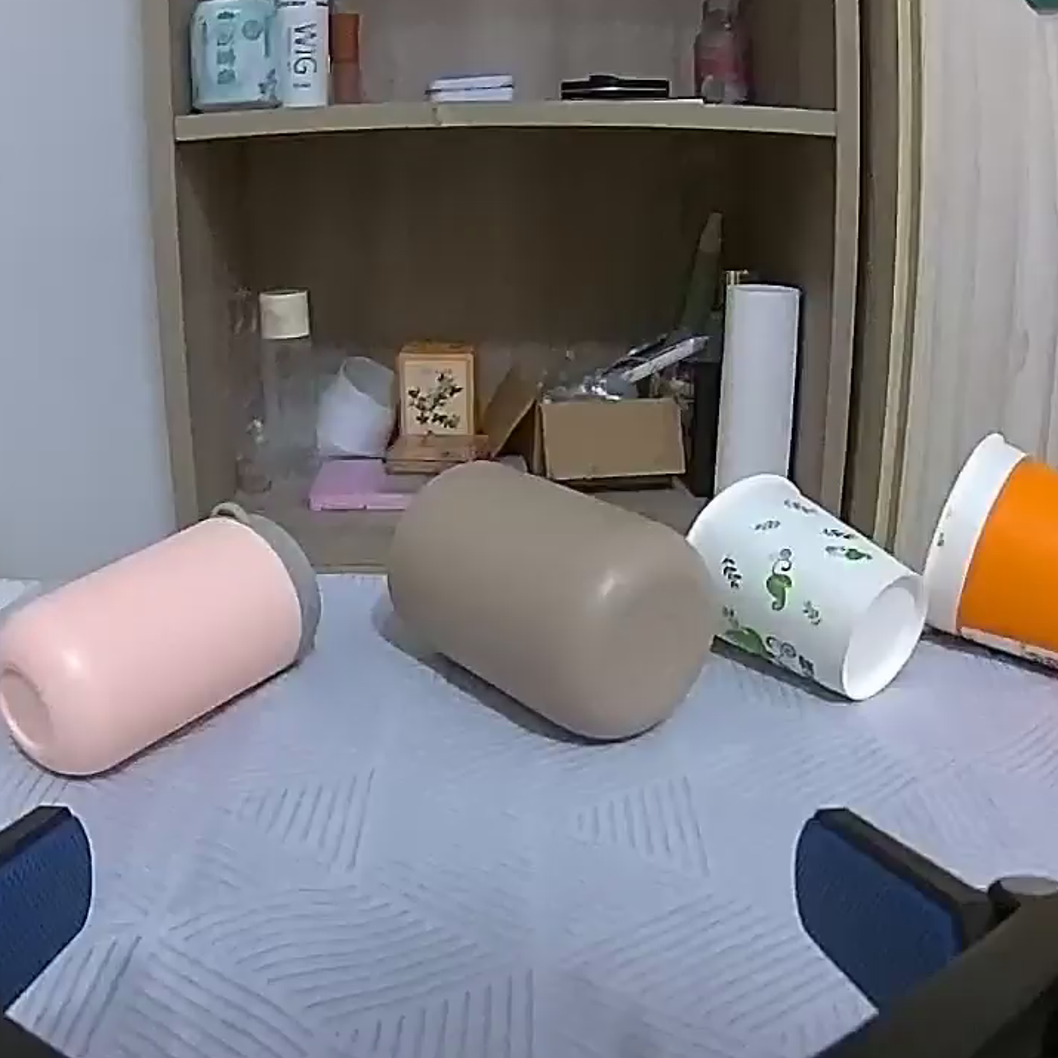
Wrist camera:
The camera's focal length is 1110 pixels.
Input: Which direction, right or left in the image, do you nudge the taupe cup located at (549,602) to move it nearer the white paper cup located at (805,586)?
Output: right
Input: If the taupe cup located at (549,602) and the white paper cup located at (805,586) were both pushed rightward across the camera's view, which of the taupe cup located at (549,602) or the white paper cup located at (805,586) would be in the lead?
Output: the white paper cup
